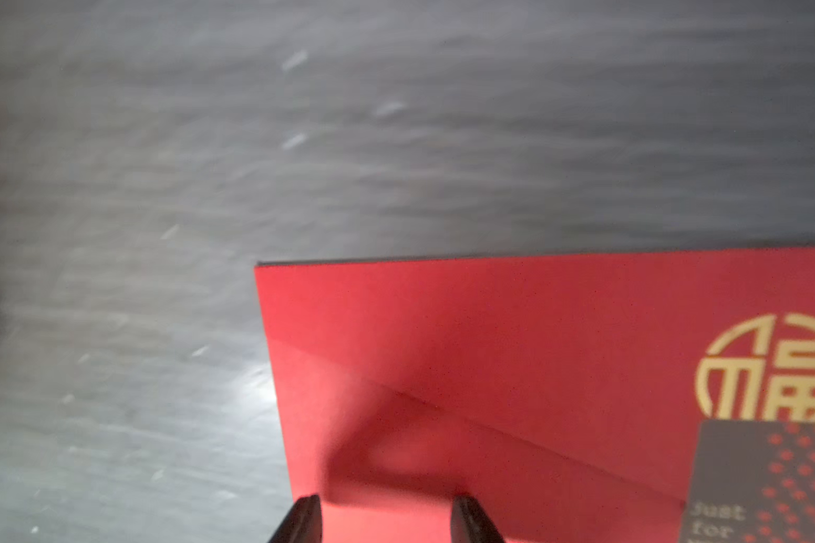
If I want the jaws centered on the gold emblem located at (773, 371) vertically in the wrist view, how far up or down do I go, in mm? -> 48 millimeters up
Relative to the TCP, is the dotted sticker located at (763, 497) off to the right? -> yes
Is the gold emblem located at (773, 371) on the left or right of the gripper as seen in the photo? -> right
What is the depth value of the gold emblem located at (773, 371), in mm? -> around 67 millimeters
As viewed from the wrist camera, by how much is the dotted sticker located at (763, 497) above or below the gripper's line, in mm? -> 22 millimeters up
